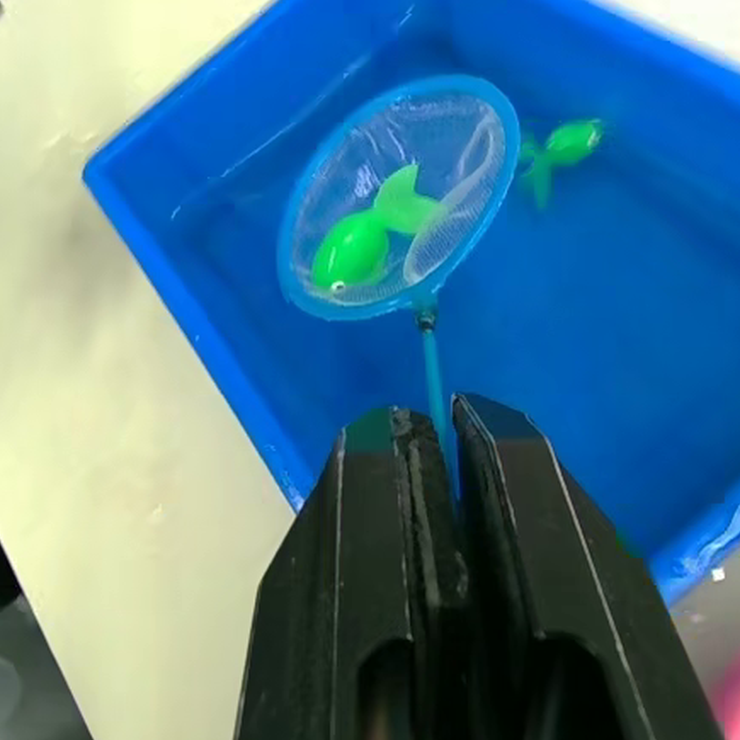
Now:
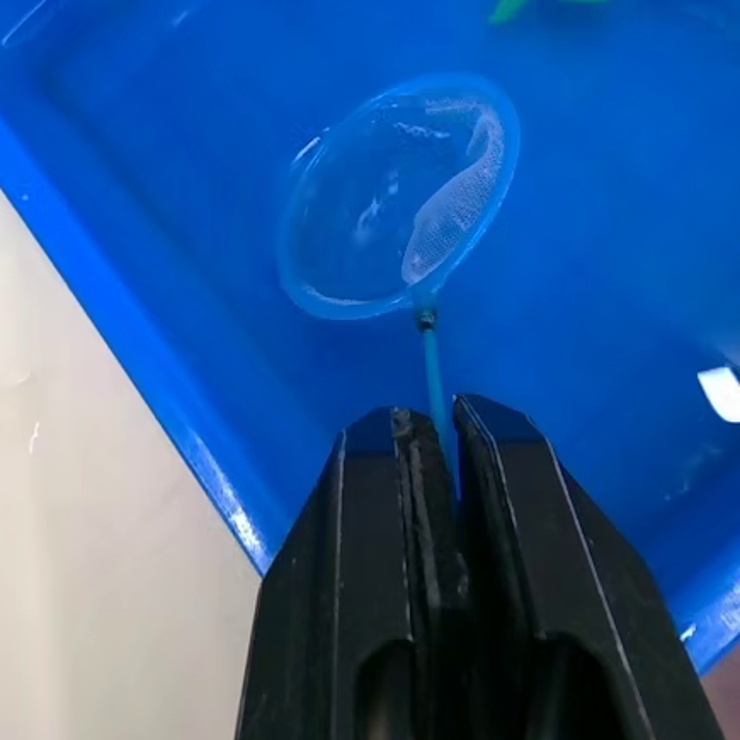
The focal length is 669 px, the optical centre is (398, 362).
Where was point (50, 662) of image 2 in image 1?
[199, 667]
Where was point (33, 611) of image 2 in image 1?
[188, 626]
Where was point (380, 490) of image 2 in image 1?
on the gripper
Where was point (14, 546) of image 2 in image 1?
[177, 575]
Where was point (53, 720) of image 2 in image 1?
[199, 713]
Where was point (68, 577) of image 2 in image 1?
[220, 600]
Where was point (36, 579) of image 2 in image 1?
[193, 601]
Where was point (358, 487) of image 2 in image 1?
on the gripper
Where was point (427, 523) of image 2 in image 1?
on the gripper
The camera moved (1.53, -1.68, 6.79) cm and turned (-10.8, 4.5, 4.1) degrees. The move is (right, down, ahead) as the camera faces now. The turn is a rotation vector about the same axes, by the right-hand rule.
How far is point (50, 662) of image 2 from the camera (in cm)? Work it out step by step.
Same point in image 1: (199, 667)
Lens distortion: small
Corrected for the turn = (199, 667) rotated by (10.8, -4.5, -4.1) degrees = (173, 545)
Disparity in x = 173 - 50 = 123 px
Pixels from centre = 173 - 398 = -225 px
Depth = (focal length × move right - pixels from centre × move ahead) / disparity = (669 × 1.53 - (-225) × 6.79) / 123 = (1023.57 - (-1527.75)) / 123 = 2551.32 / 123 = 20.7 cm
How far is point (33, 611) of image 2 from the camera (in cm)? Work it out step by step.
Same point in image 1: (188, 626)
Lens distortion: small
Corrected for the turn = (188, 626) rotated by (10.8, -4.5, -4.1) degrees = (157, 509)
Disparity in x = 157 - 33 = 124 px
Pixels from centre = 157 - 398 = -241 px
Depth = (focal length × move right - pixels from centre × move ahead) / disparity = (669 × 1.53 - (-241) × 6.79) / 124 = (1023.57 - (-1636.39)) / 124 = 2659.96 / 124 = 21.5 cm
